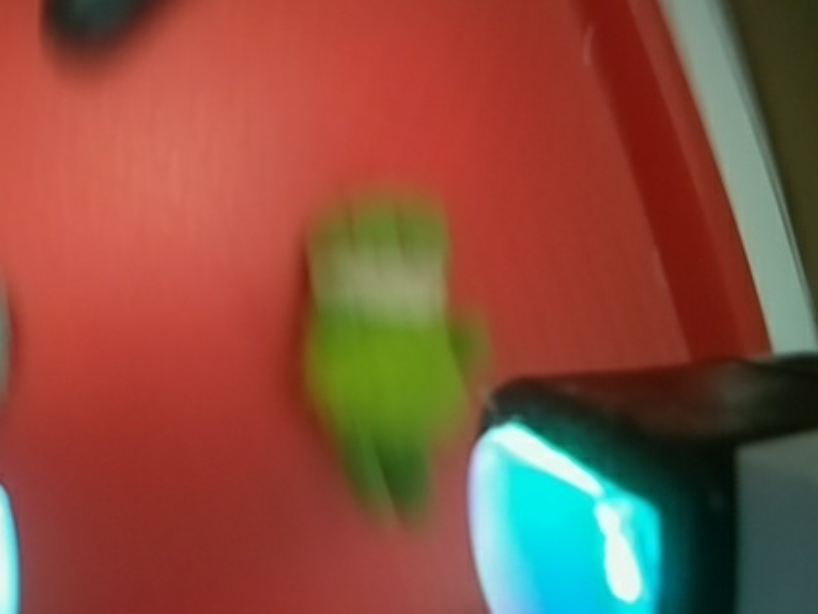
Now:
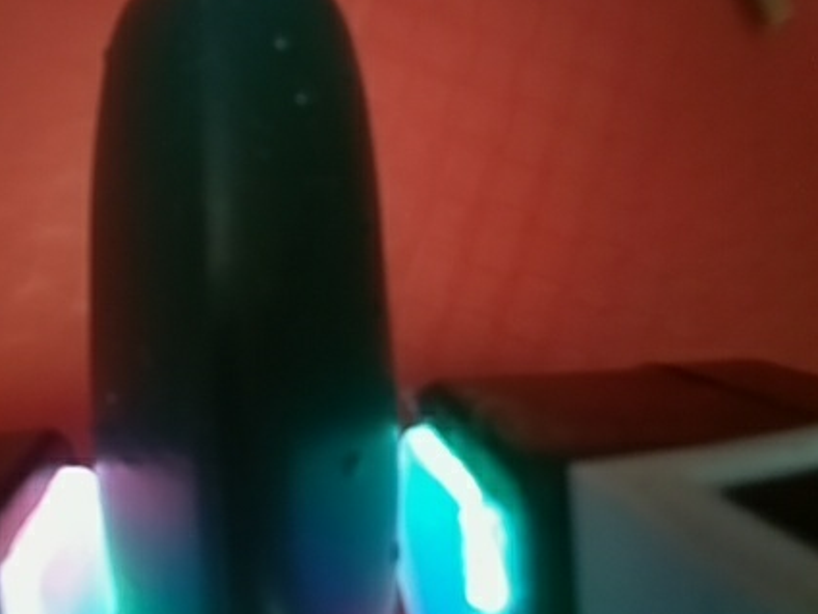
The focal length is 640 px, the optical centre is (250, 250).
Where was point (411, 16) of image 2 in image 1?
out of view
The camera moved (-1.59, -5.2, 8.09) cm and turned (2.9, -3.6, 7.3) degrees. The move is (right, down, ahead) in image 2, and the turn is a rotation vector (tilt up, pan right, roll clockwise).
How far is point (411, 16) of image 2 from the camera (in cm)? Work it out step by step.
In image 1: out of view, so can't triangulate
Estimated depth ≈ 10.0 cm
